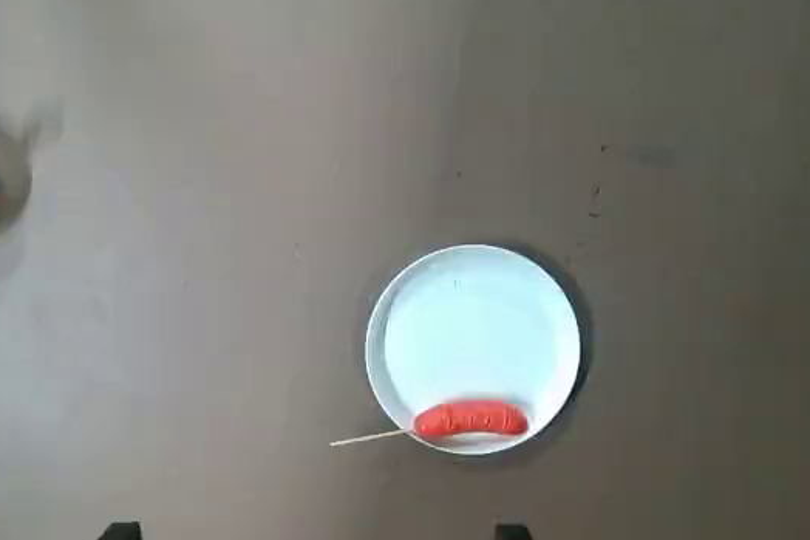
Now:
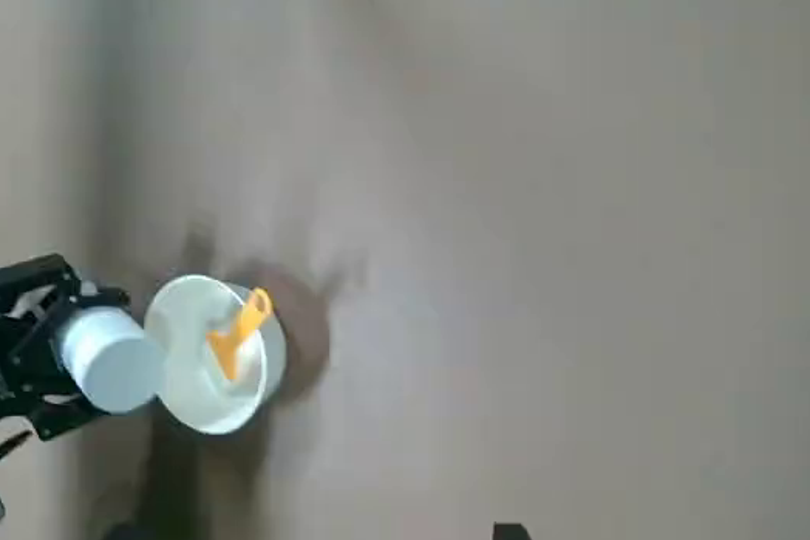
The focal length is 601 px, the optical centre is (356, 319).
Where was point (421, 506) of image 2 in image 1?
[105, 307]
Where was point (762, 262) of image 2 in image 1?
[317, 117]
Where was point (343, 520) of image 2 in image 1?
[42, 329]
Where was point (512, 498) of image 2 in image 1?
[172, 291]
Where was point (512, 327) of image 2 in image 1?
[170, 163]
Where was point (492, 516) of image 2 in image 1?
[158, 306]
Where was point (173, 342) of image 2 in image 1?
out of view
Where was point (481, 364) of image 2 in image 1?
[149, 191]
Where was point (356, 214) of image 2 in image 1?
[52, 75]
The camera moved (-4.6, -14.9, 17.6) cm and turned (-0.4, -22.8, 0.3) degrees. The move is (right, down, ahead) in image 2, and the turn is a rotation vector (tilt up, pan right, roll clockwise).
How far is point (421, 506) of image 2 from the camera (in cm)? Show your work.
Same point in image 1: (105, 307)
Lens distortion: small
Without the rotation = (105, 307) rotated by (0.4, 22.8, -0.3) degrees = (357, 304)
Disparity in y = 304 − 506 = -202 px
Pixels from centre = 304 − 319 = -15 px
Depth = (focal length × move down − pixels from centre × move ahead) ÷ disparity = (601 × (-14.9) − (-15) × 17.6) ÷ (-202) = (-8954.9 − (-264)) ÷ (-202) = -8690.9 ÷ (-202) = 43.0 cm
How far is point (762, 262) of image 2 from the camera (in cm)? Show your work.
Same point in image 1: (317, 117)
Lens distortion: small
Without the rotation = (317, 117) rotated by (0.4, 22.8, -0.3) degrees = (563, 100)
Disparity in x = 563 − 762 = -199 px
Pixels from centre = 563 − 356 = 207 px
Depth = (focal length × move right − pixels from centre × move ahead) ÷ disparity = (601 × (-4.6) − 207 × 17.6) ÷ (-199) = (-2764.6 − 3643.2) ÷ (-199) = -6407.8 ÷ (-199) = 32.2 cm
